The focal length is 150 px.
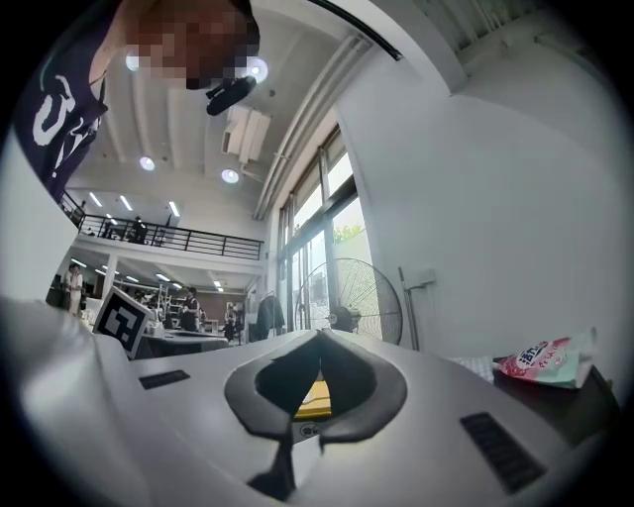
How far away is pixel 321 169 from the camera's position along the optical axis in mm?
2961

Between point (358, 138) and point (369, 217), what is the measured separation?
46.87 inches

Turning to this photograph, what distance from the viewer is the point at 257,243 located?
17.809ft

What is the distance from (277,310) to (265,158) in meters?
4.549

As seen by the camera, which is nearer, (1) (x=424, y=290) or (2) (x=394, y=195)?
(1) (x=424, y=290)

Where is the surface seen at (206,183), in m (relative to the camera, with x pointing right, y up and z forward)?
(-4.544, 2.800, 4.814)

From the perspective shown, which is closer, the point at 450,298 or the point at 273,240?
the point at 450,298

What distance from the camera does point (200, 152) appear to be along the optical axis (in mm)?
3923

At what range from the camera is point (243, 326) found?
4482 mm

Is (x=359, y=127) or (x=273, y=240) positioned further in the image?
(x=273, y=240)

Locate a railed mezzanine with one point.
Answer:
(169, 238)

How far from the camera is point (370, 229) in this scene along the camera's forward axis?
1.233 meters

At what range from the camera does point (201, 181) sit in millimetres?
4717

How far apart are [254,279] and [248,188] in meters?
3.598

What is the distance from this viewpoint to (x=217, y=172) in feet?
14.980

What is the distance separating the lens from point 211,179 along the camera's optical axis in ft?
15.802

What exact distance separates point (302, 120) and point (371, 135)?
2491 millimetres

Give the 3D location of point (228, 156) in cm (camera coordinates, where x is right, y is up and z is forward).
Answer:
(-314.3, 330.8, 411.7)
